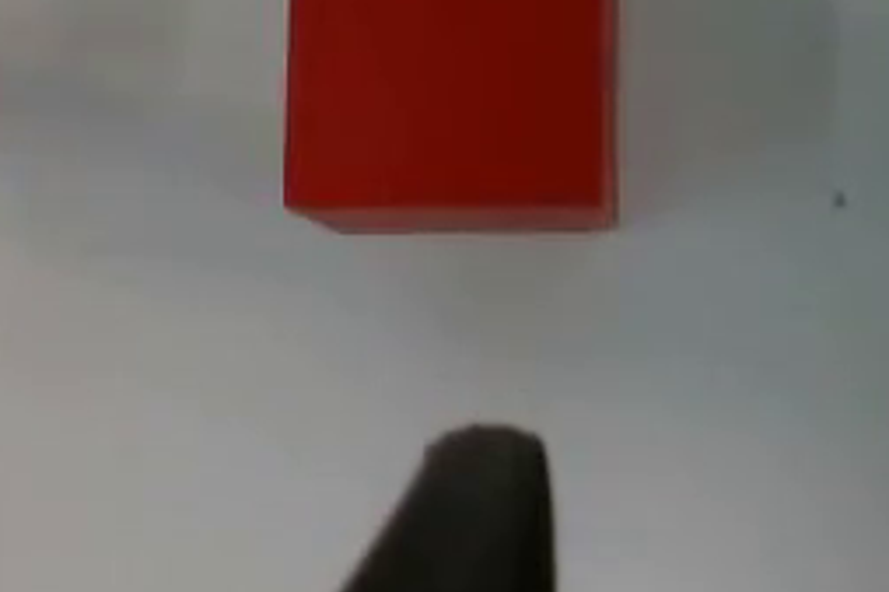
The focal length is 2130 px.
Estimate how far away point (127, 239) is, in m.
0.360
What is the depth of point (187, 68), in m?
0.366
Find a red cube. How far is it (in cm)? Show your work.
Location: (449, 12)
Opposite edges: (288, 61), (610, 61)
Apparent size = 610 - 288 = 322 px
Actual size ~ 4.7 cm
Distance = focal length * actual size / apparent size = 2130 * 4.7 / 322 = 31.1 cm
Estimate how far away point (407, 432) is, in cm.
35.2
